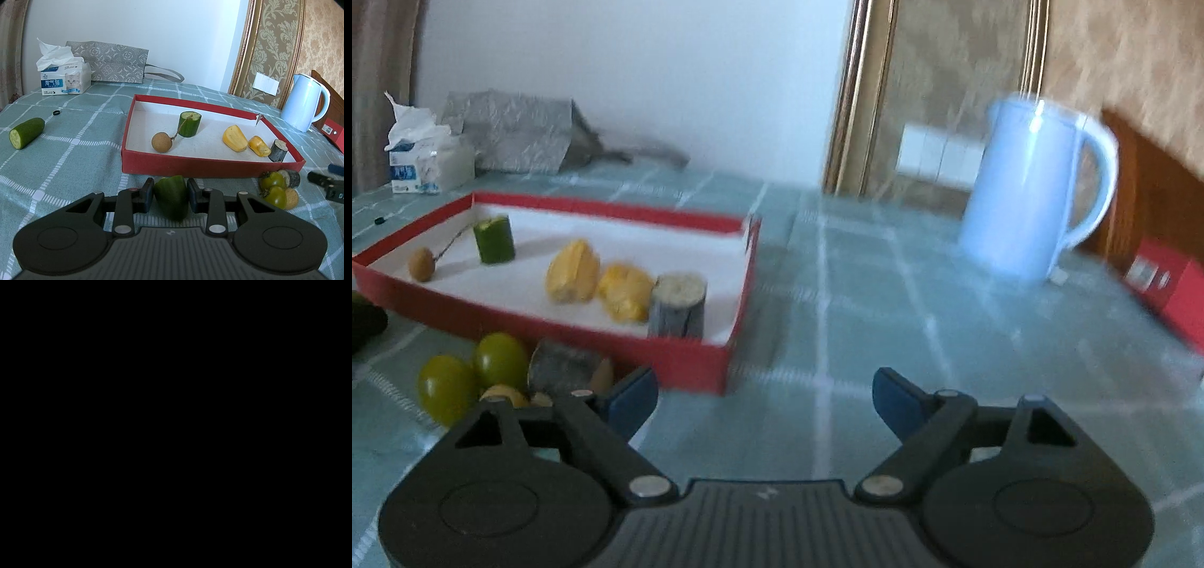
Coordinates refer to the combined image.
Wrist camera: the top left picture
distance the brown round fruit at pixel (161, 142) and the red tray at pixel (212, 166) approximately 7.2 centimetres
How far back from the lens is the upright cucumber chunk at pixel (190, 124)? approximately 25.1 centimetres
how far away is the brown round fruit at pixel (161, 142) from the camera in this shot approximately 21.0 centimetres
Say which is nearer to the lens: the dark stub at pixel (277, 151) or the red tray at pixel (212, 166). the red tray
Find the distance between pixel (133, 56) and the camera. approximately 45.0 centimetres
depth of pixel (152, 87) approximately 49.9 centimetres
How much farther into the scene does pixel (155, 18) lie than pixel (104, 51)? approximately 18.5 centimetres
